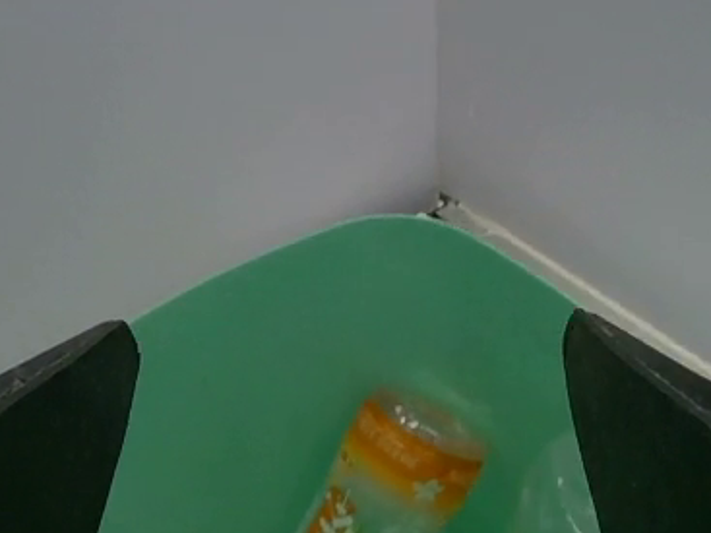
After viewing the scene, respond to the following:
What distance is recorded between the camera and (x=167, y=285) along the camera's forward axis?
23.95 inches

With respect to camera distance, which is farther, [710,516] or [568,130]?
[568,130]

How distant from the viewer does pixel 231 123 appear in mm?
565

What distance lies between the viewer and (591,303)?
2.102 feet

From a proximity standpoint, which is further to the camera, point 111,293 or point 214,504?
point 111,293

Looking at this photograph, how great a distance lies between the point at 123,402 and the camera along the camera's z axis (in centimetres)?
14.4

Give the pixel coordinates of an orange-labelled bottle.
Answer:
(369, 510)

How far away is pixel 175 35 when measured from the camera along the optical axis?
1.629 ft

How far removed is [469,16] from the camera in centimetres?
61.0

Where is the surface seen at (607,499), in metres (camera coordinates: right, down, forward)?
(0.040, 0.037, 0.122)

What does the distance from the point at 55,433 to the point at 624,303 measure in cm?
58.1

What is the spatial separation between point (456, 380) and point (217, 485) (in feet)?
0.394

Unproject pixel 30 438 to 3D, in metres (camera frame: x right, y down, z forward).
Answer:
(-0.044, 0.023, 0.106)

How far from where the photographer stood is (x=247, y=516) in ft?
1.228

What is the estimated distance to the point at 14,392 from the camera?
106 millimetres

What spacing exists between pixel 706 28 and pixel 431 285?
0.853ft

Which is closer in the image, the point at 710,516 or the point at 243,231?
the point at 710,516

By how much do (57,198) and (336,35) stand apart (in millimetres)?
237
